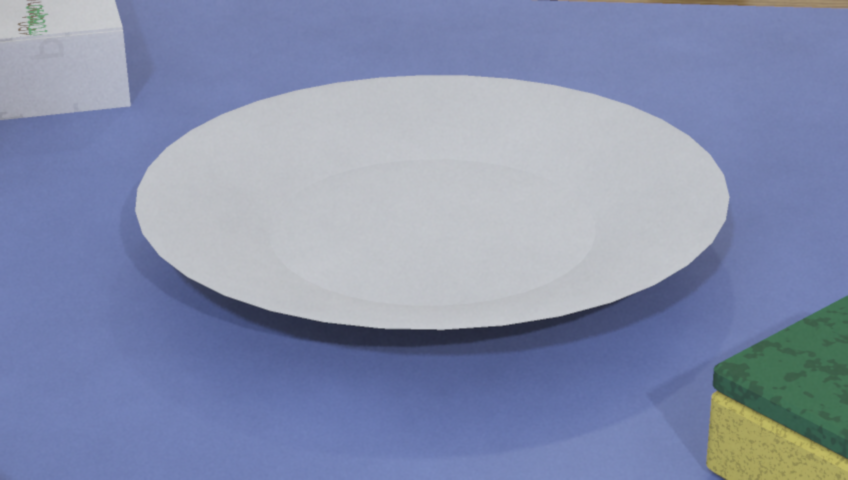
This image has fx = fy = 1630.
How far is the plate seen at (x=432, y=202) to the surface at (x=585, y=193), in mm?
45

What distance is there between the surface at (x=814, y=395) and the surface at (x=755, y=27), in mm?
304

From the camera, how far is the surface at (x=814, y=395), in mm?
333

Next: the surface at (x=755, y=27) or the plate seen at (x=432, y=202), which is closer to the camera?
plate seen at (x=432, y=202)

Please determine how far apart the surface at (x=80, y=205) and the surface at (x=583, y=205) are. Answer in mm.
148

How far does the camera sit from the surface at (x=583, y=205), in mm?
468

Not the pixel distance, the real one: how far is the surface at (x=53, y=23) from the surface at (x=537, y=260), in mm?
202

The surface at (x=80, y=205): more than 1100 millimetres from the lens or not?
no

